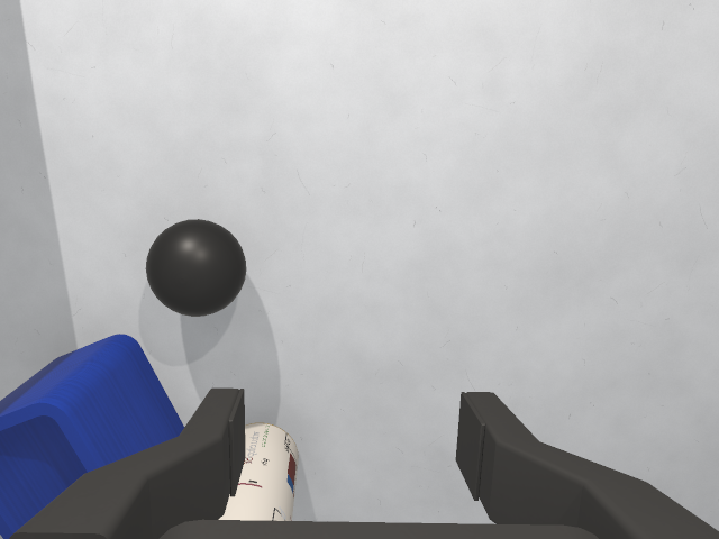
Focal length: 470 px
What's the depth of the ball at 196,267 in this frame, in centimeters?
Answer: Roughly 24.4 centimeters.
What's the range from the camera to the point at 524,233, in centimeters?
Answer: Roughly 30.7 centimeters.
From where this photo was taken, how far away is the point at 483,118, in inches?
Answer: Roughly 11.3 inches.
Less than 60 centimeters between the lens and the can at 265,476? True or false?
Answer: True.
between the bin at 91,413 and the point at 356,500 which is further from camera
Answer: The point at 356,500.
